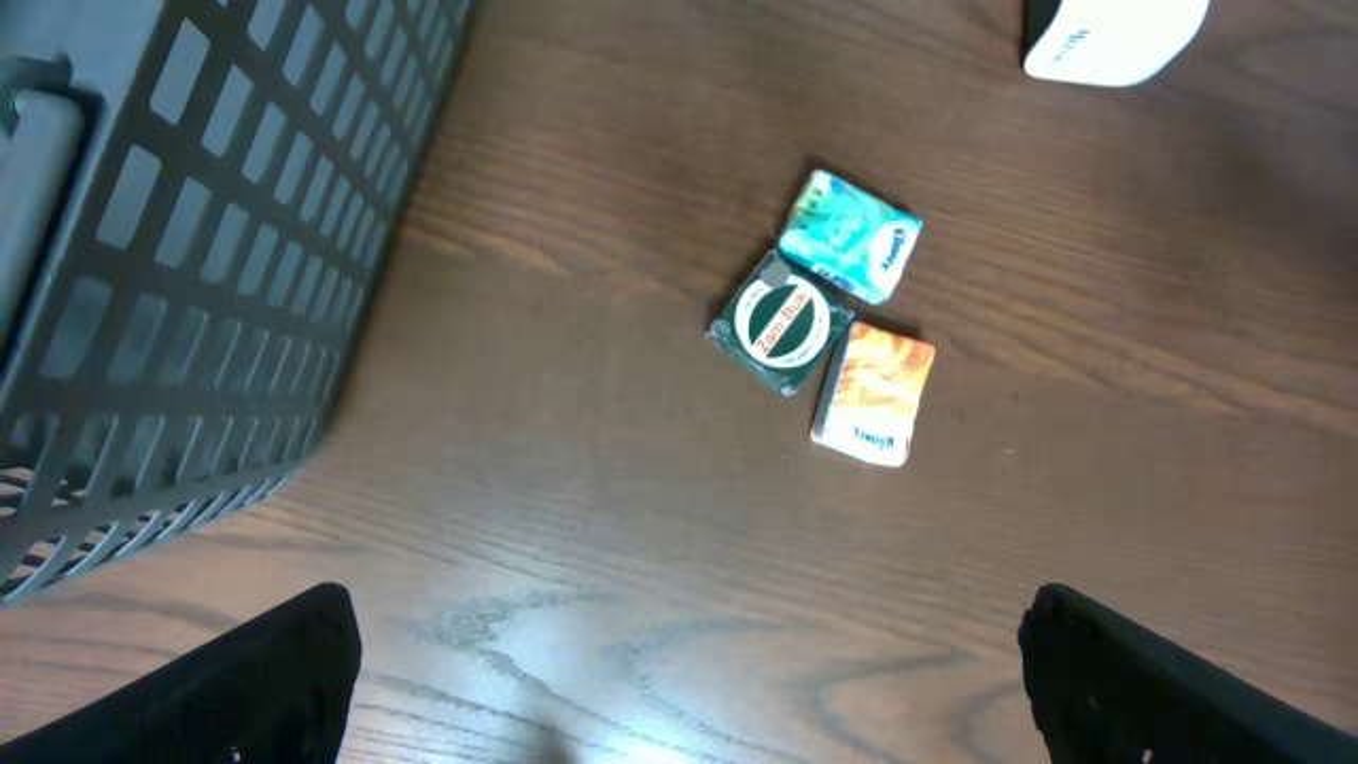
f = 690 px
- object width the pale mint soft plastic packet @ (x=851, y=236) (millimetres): 72
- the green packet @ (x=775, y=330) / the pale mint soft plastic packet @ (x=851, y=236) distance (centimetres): 7
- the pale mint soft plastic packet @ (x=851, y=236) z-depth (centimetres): 40
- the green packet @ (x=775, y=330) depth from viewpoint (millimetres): 401
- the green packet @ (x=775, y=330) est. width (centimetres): 6
